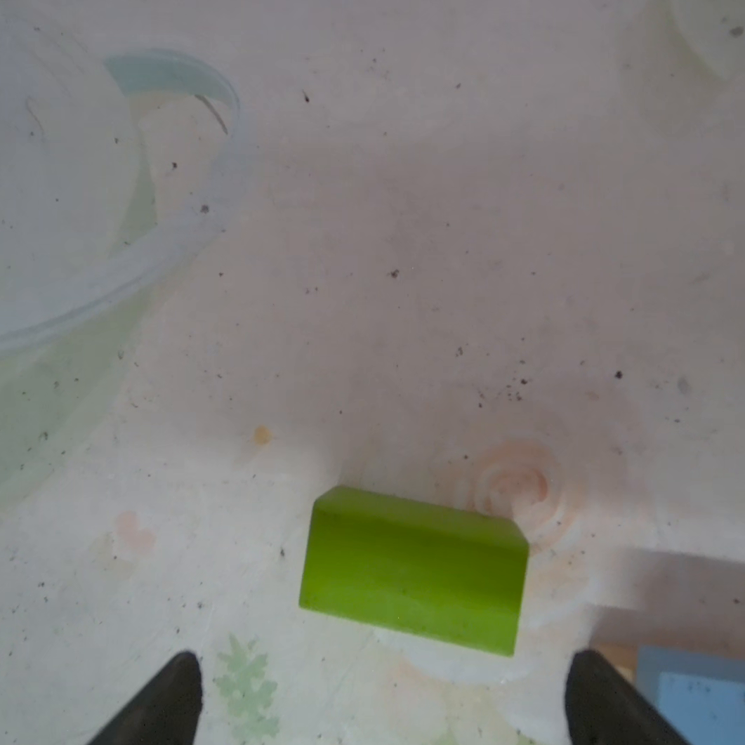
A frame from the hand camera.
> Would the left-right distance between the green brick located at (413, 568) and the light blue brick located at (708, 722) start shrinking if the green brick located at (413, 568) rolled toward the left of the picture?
No.
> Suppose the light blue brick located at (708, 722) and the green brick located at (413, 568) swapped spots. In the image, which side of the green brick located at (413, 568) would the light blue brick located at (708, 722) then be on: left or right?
Left.
